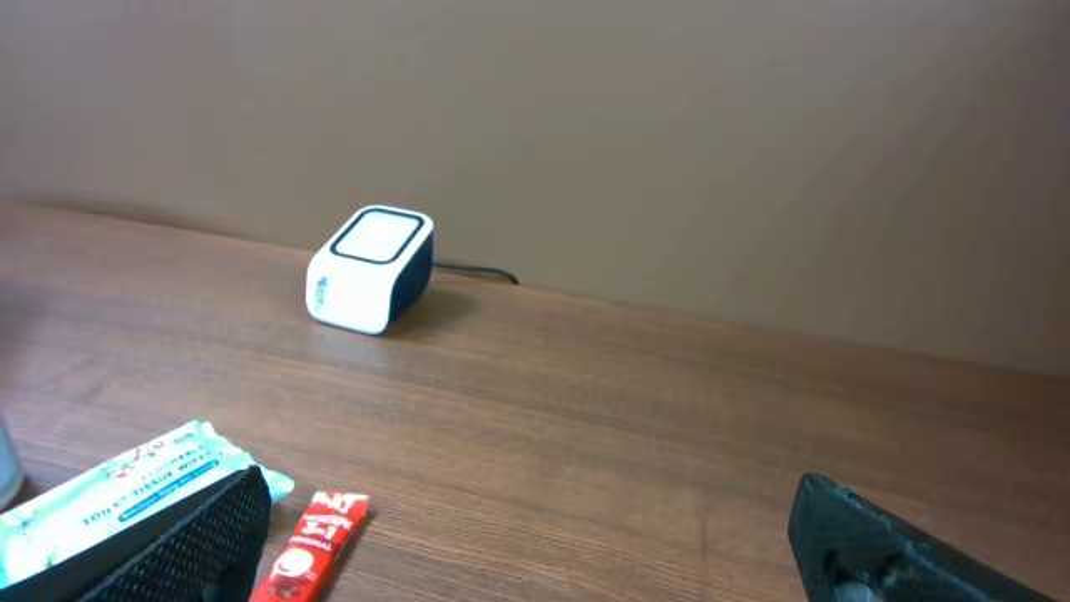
Q1. Suppose the photo is turned upside down. Does the white barcode scanner end up nearer the bottom than the red stick sachet @ <336, 512>?
A. yes
B. no
A1. A

Q2. From which side should air be blown at the white barcode scanner to move it away from the photo's middle, left or right?
A. left
B. right
A2. B

